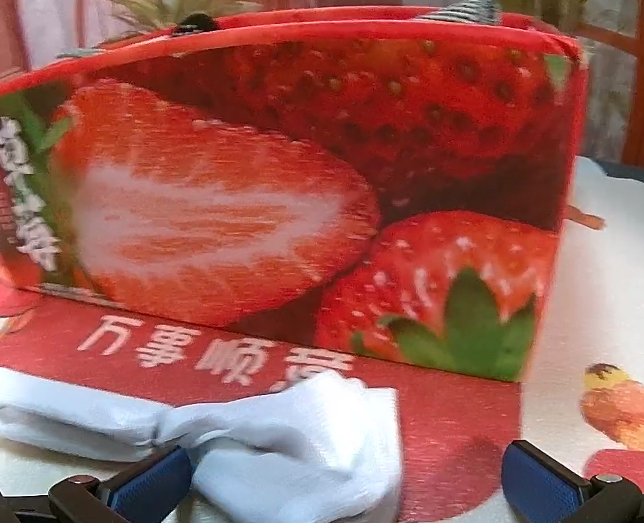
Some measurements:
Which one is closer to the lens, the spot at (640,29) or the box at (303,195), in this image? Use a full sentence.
In the comparison between the spot at (640,29) and the box at (303,195), the closer to the camera is the box at (303,195).
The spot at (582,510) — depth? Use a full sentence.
The spot at (582,510) lies at roughly 6.8 centimeters from the camera.
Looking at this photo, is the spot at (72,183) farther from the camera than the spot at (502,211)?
Yes.
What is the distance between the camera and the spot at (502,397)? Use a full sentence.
The spot at (502,397) lies at roughly 17.0 centimeters from the camera.
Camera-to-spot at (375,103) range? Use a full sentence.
Looking through the camera, the spot at (375,103) is about 13.8 centimeters away.
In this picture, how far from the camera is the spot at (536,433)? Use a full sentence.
Relative to the camera, the spot at (536,433) sits at a depth of 15.4 centimeters.
